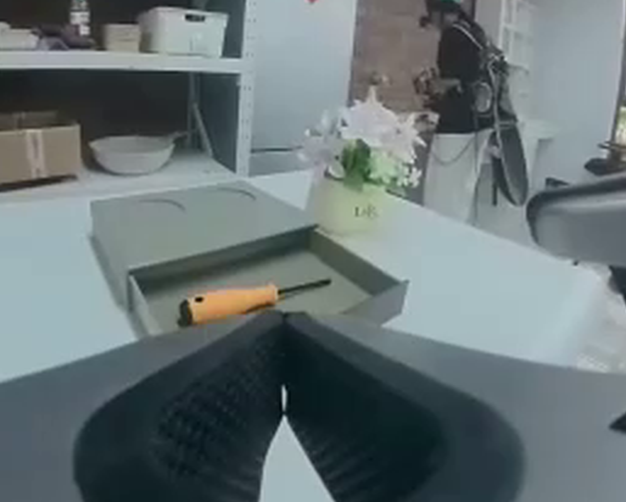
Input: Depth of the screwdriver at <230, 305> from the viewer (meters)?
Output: Around 0.337 meters.
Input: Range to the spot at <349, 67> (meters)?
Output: 1.479 meters from the camera.
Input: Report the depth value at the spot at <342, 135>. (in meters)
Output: About 0.435 meters from the camera.
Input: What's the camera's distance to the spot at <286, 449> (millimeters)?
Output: 253 millimeters or so.
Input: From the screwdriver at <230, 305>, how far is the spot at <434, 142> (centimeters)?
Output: roughly 202.4 centimeters
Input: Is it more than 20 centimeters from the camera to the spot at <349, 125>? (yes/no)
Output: yes
